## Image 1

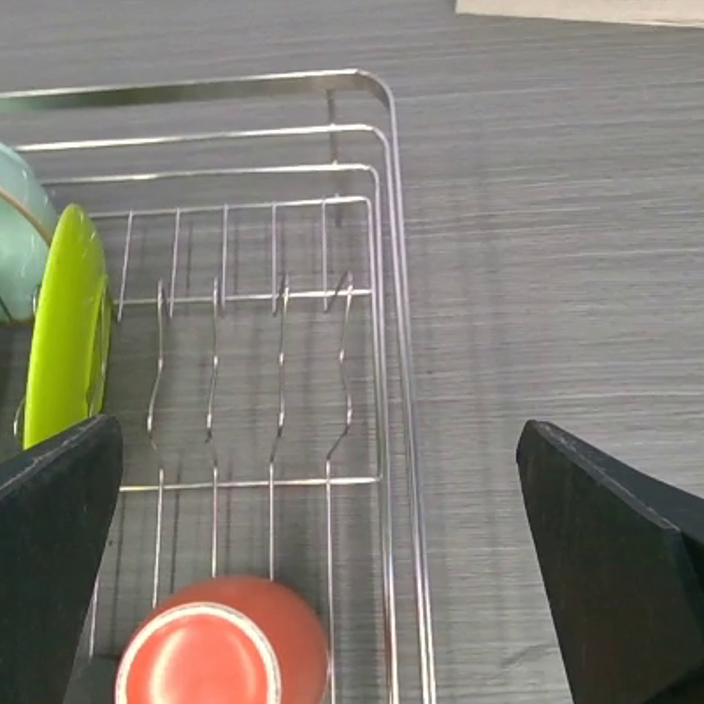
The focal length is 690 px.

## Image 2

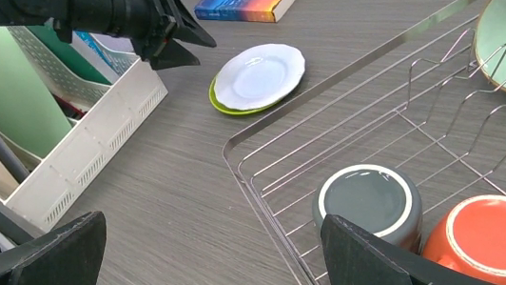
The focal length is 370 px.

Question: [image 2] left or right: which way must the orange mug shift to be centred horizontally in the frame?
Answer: left

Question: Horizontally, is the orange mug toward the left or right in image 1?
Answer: left

